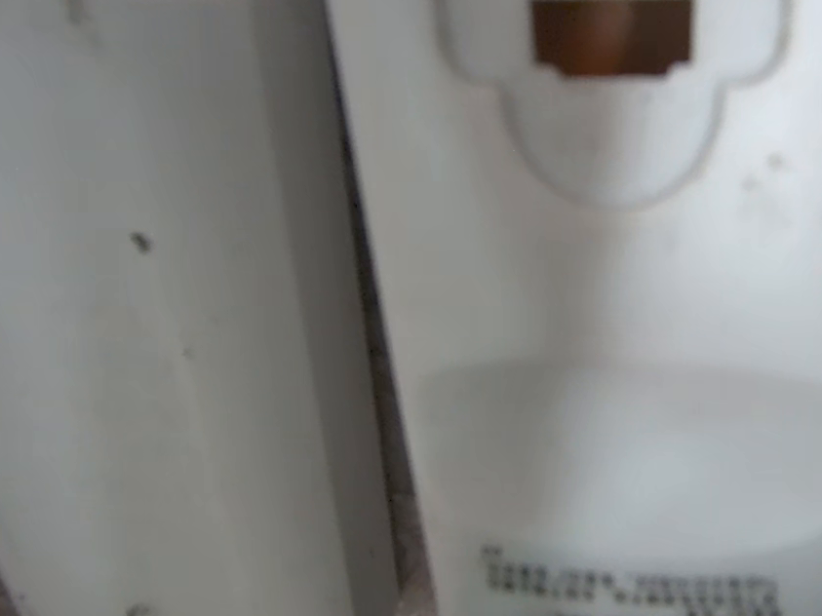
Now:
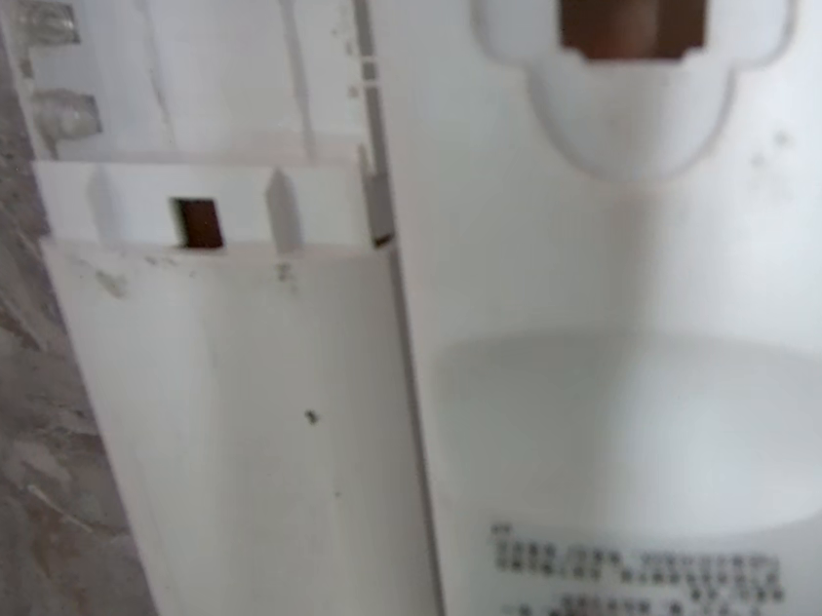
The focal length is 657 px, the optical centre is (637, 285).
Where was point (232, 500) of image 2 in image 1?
[39, 354]
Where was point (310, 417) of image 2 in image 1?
[140, 242]
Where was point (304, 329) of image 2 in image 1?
[121, 108]
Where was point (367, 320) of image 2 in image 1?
[219, 102]
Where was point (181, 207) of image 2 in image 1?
out of view
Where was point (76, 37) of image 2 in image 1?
out of view
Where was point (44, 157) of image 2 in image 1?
out of view
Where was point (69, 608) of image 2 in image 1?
out of view
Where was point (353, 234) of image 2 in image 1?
out of view
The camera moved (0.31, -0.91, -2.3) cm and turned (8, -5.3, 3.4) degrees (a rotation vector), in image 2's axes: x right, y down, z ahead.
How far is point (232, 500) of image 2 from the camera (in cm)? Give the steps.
Match in image 1: (39, 354)
Lens distortion: small, but non-square pixels can throw off triangulation
Estimated depth: about 9.7 cm
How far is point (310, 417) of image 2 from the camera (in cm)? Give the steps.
Match in image 1: (140, 242)
Lens distortion: small, but non-square pixels can throw off triangulation
Estimated depth: about 8.9 cm
